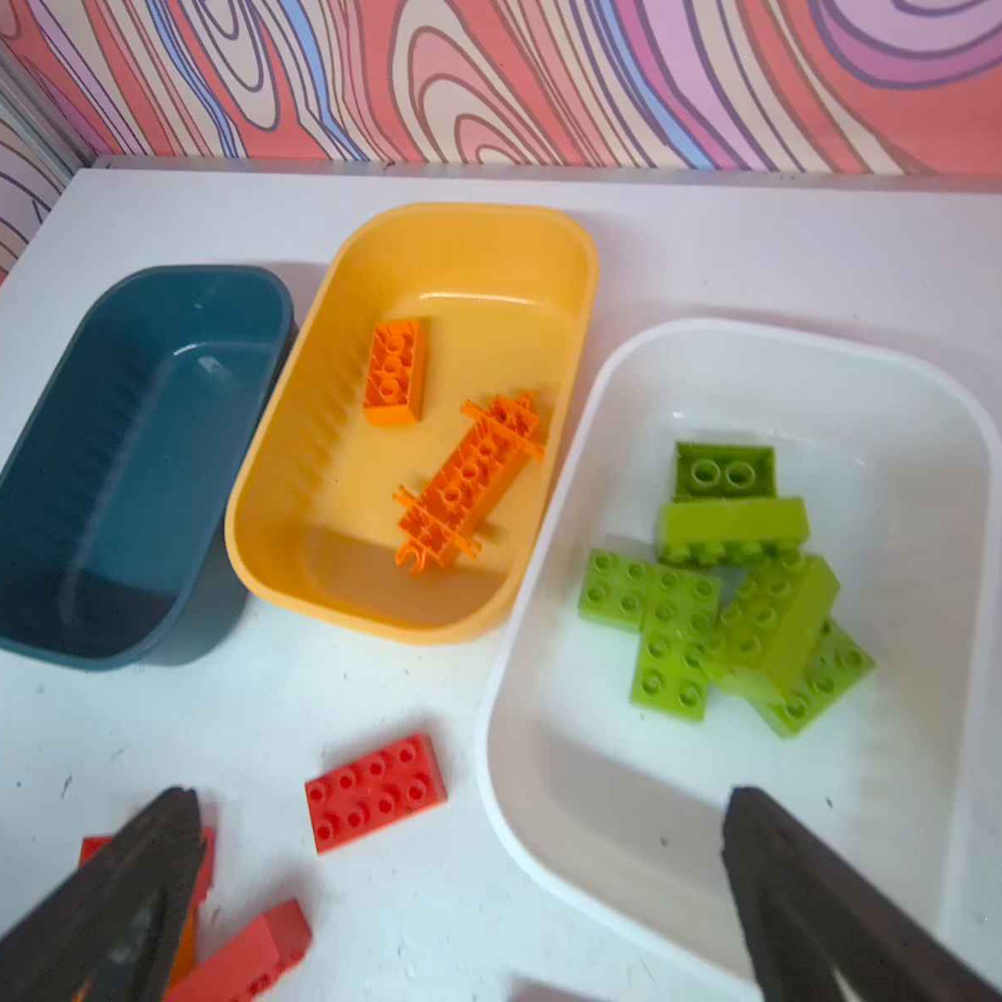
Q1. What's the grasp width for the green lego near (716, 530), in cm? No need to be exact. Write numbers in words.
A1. three centimetres

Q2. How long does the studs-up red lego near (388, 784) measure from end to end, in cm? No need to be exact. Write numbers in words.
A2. seven centimetres

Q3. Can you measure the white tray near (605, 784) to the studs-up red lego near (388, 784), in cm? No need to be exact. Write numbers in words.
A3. ten centimetres

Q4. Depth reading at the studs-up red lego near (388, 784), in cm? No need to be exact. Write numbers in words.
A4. twenty-seven centimetres

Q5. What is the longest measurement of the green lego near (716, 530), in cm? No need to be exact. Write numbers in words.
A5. seven centimetres

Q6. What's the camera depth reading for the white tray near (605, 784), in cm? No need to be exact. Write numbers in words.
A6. twenty-six centimetres

